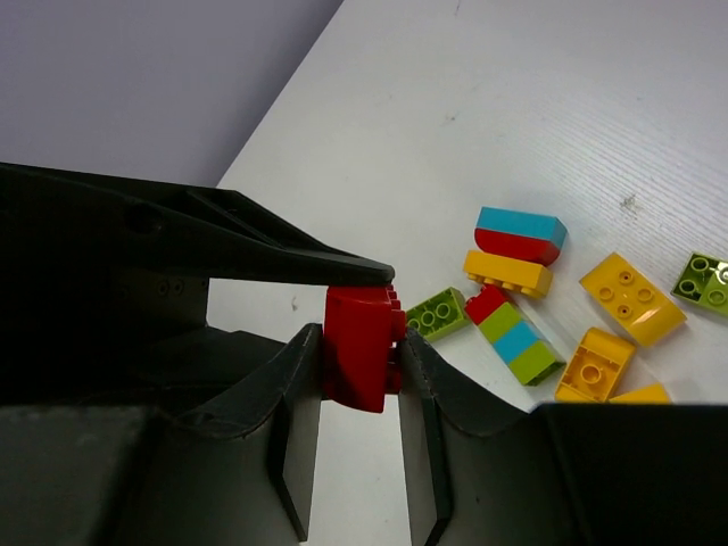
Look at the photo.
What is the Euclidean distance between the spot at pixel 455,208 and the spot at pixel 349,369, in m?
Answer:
0.323m
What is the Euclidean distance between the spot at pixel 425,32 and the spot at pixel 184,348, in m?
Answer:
0.471m
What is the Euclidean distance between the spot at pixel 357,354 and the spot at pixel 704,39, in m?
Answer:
0.380m
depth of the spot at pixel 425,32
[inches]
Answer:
19.7in
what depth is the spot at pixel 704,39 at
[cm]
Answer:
33.0cm
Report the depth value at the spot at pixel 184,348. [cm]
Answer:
15.9cm
